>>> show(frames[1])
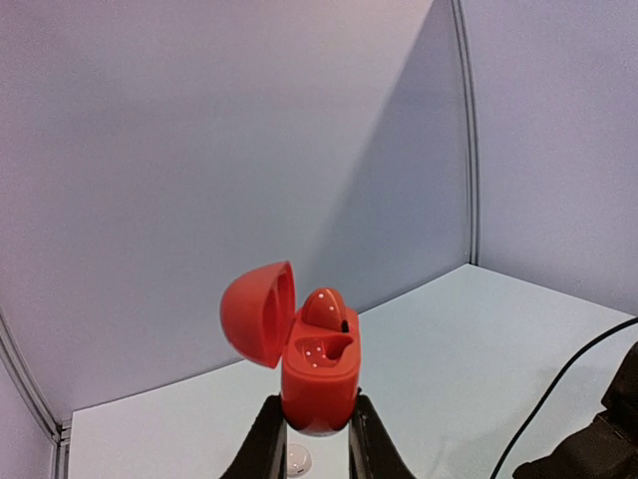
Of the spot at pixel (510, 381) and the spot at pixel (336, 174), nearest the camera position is the spot at pixel (510, 381).
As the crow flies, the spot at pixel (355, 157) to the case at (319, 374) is 675mm.
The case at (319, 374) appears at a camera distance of 75mm.
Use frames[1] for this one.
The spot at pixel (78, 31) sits 389mm from the camera.
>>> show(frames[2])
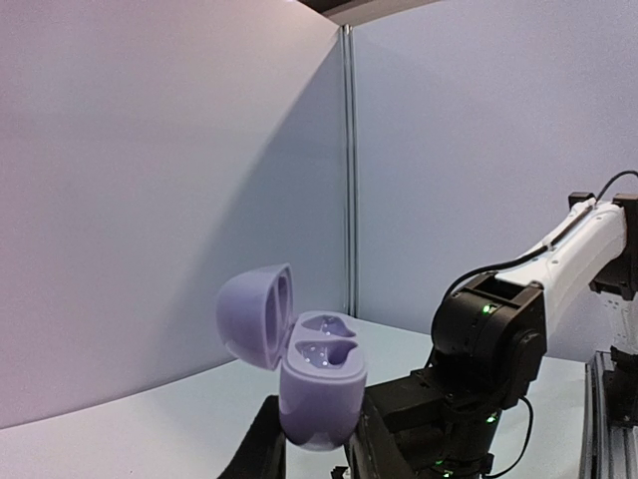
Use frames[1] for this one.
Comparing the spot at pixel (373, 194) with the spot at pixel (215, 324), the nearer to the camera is the spot at pixel (215, 324).
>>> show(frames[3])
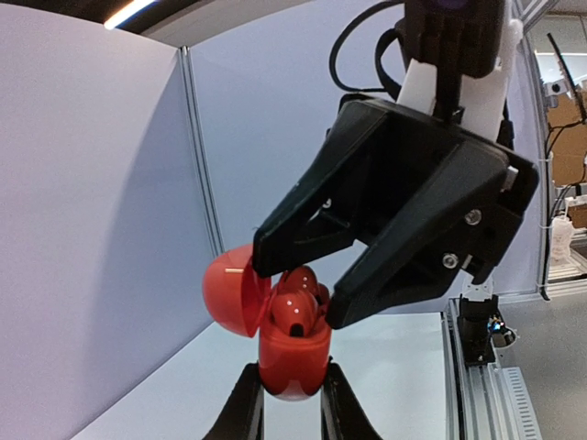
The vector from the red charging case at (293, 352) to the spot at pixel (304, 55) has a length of 903mm.
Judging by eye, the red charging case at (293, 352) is 74mm from the camera.
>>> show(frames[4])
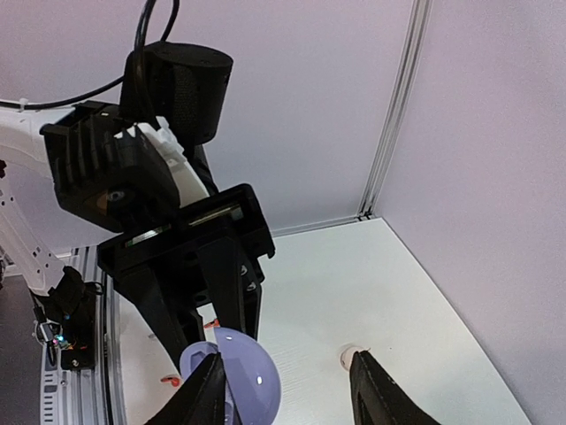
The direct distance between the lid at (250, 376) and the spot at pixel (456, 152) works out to 613mm.
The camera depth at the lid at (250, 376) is 110mm.
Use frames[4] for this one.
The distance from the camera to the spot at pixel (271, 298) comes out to 594mm.
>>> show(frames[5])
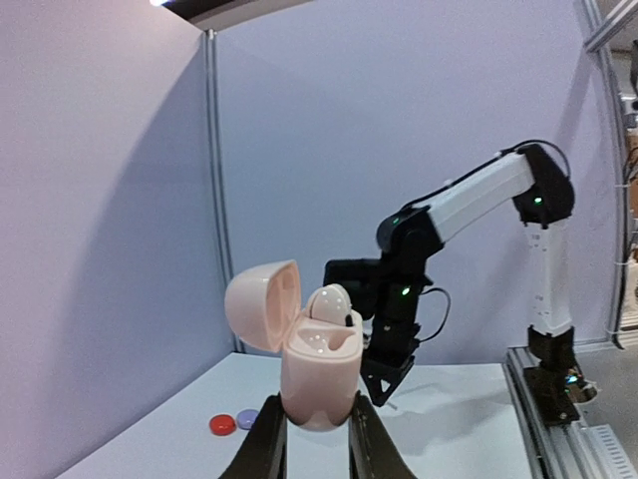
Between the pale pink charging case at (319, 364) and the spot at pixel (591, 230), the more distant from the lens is the spot at pixel (591, 230).
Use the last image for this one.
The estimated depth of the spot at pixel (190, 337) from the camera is 774mm.
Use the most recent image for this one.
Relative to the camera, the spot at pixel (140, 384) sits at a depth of 595mm.
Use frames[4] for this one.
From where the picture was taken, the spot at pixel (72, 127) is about 80mm away.
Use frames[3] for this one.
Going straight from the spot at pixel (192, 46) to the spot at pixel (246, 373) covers 1120mm.
